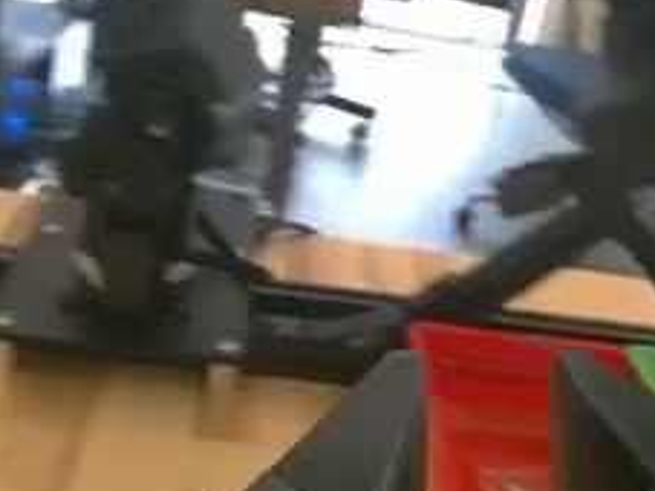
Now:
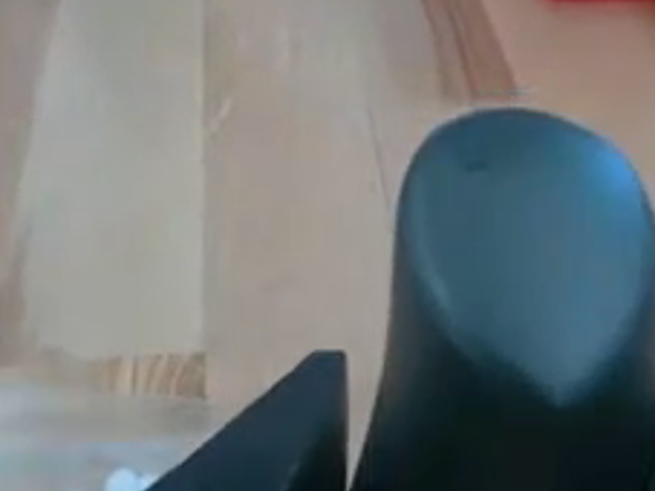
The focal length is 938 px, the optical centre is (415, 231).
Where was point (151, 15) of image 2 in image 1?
out of view
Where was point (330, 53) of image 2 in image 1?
out of view
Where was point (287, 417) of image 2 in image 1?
on the gripper
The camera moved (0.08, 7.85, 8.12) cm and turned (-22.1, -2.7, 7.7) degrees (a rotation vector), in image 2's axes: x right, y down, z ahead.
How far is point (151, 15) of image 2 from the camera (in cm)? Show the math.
Same point in image 1: out of view, so can't triangulate
Depth ≈ 28.2 cm
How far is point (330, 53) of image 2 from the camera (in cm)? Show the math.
Same point in image 1: out of view, so can't triangulate
Depth ≈ 27.4 cm
